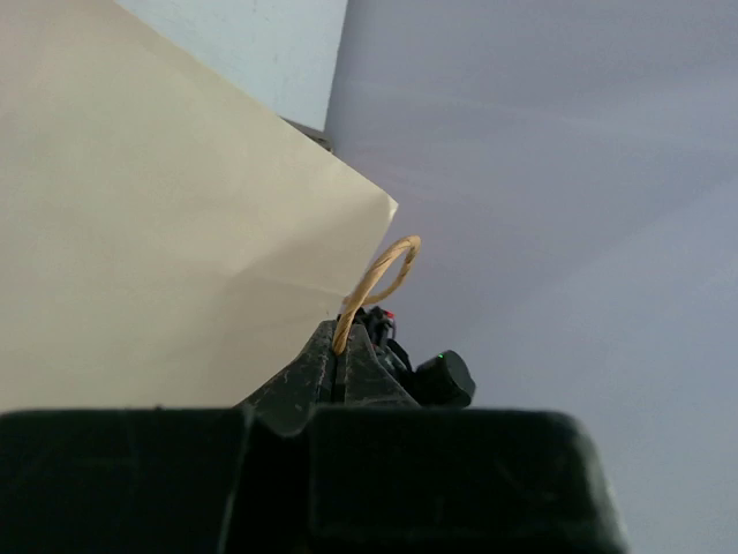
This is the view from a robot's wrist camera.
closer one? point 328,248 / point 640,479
Looks like point 328,248.

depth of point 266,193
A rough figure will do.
Looks like 23 cm.

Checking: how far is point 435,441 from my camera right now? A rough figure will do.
It's about 3 cm away.

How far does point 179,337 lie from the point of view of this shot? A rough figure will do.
That's 21 cm.

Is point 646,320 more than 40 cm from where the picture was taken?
Yes.

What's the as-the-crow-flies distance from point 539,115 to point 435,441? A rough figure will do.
Close to 87 cm.

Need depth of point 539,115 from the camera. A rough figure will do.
Its depth is about 79 cm.

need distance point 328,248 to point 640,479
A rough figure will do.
They're about 89 cm apart.

